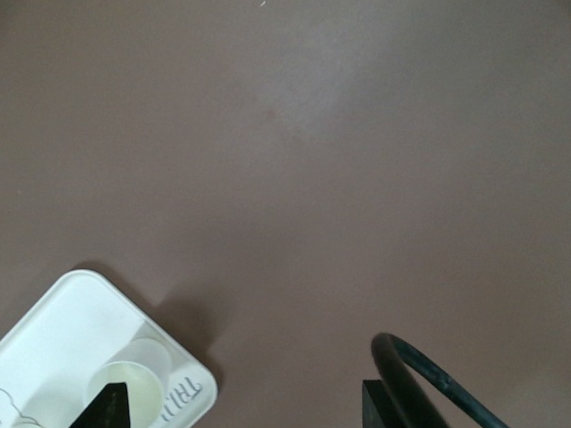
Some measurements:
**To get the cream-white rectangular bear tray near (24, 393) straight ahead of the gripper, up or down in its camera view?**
Down

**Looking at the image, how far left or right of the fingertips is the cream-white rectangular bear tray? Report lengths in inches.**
Left: 10.7 inches

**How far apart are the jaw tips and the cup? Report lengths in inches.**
9.6 inches

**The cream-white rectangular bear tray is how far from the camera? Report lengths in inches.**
17.9 inches

